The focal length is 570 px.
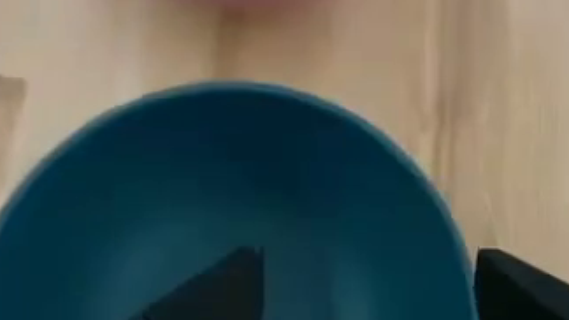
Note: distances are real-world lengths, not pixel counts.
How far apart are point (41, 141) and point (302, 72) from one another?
117 mm

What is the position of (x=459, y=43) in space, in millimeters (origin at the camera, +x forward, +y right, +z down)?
(275, 86, -57)

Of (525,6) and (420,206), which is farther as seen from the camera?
(525,6)

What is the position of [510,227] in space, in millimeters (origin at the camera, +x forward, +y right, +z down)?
(247, 101, 30)

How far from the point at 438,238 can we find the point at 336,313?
0.052 meters

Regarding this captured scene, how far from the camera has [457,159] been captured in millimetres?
256

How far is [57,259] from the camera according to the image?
0.202 meters

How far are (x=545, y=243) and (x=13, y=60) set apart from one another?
0.247m

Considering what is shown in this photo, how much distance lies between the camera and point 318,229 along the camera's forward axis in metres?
0.225

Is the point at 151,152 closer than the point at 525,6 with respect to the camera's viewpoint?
Yes

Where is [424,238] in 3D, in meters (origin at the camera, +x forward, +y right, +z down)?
(0.201, 0.050, 0.028)

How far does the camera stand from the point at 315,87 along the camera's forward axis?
26.0 centimetres

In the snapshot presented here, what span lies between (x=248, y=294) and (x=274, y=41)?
0.627 feet

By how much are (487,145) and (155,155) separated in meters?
0.150

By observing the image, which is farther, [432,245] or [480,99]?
[480,99]

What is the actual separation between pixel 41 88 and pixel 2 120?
21 millimetres

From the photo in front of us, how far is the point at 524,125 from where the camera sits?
26.5 centimetres

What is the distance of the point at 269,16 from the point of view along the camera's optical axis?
269 mm

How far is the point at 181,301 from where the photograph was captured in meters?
0.079

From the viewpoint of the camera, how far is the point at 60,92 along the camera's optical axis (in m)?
0.252

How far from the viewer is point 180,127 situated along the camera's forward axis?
207 mm
